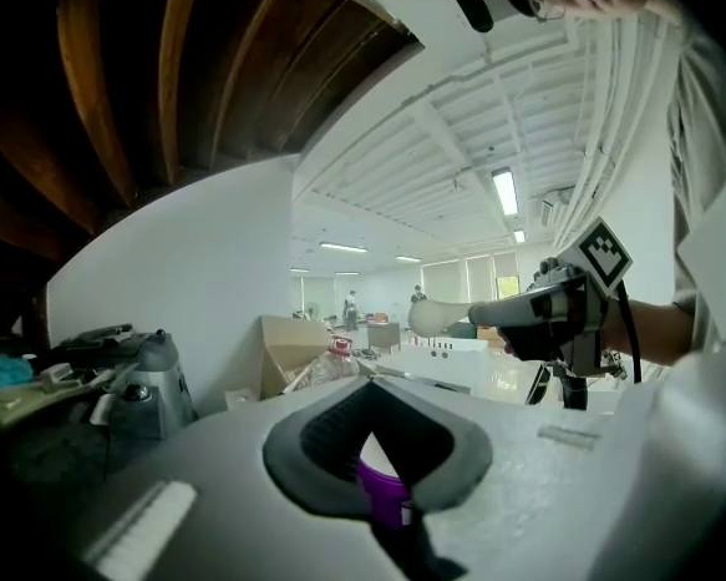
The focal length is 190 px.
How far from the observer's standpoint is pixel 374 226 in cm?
334.6

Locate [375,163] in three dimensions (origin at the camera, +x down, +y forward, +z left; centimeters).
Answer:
(-133.6, 174.9, -12.8)

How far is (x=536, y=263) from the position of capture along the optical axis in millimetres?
3501

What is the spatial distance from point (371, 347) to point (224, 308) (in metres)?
4.094

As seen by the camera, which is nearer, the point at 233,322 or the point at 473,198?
the point at 233,322

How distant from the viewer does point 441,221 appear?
10.391ft

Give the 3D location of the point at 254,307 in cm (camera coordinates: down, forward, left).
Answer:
(12.4, 123.7, 77.2)

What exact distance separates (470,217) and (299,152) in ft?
9.556

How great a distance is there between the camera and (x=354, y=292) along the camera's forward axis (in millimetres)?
5471

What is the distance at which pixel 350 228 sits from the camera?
3.455 metres

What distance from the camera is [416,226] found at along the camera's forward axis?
3486 mm

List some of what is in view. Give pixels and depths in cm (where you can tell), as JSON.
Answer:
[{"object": "tub", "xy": [384, 493]}, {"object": "spoon", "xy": [433, 317], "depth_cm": 21.6}]

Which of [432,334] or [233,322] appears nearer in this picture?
[432,334]

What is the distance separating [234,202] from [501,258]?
534.0 centimetres

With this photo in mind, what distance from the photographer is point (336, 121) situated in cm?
97.6

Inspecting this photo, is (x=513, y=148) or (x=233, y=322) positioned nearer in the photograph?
(x=233, y=322)

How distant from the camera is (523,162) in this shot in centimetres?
136.1

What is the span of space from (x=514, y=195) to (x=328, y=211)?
7.539 ft
